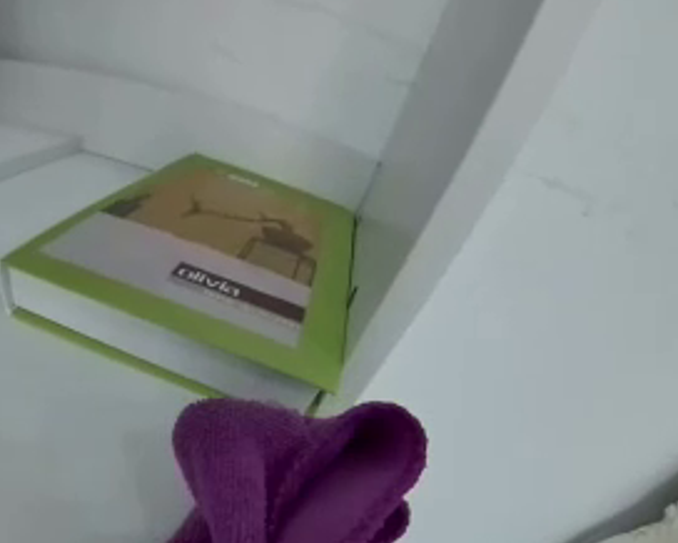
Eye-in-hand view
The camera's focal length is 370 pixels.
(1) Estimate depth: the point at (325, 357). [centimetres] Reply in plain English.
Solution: Looking through the camera, the point at (325, 357) is about 16 cm away.
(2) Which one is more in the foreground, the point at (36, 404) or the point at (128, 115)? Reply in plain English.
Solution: Of the two, the point at (36, 404) and the point at (128, 115), the one nearest the camera is the point at (36, 404).
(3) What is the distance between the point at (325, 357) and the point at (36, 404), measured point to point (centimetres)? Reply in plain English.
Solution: The estimated distance from the point at (36, 404) to the point at (325, 357) is 12 cm.
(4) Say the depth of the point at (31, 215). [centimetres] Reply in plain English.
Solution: The point at (31, 215) sits 22 cm from the camera.
